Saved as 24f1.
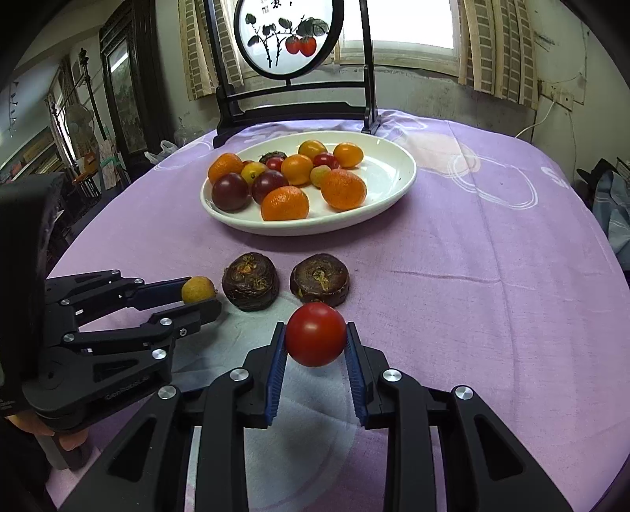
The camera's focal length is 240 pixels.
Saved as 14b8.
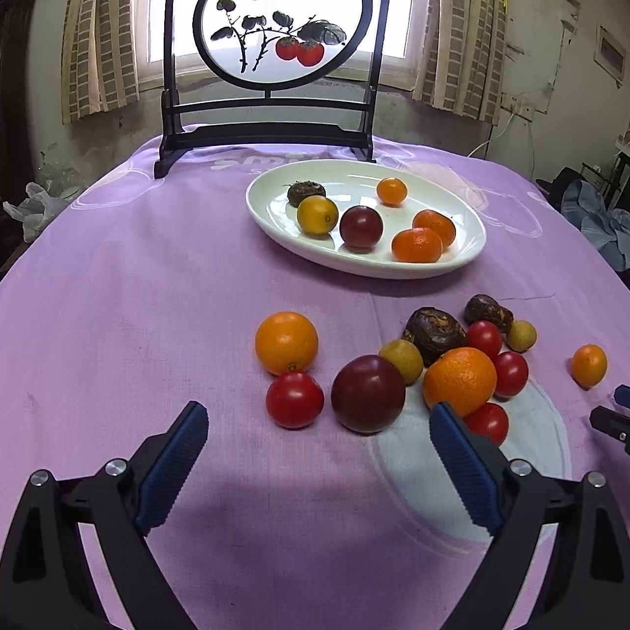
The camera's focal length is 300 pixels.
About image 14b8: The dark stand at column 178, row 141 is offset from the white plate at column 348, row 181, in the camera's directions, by 285 mm to the left, 133 mm up and 54 mm forward.
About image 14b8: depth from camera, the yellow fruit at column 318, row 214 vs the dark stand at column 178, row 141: closer
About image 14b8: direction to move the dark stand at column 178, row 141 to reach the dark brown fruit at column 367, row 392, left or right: right
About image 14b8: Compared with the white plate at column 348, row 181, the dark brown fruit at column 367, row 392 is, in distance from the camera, closer.
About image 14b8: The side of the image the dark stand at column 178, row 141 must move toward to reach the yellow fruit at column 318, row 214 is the right.
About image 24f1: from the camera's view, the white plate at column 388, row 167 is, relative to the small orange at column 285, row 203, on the right.
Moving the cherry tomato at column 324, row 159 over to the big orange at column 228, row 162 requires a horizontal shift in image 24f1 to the left.
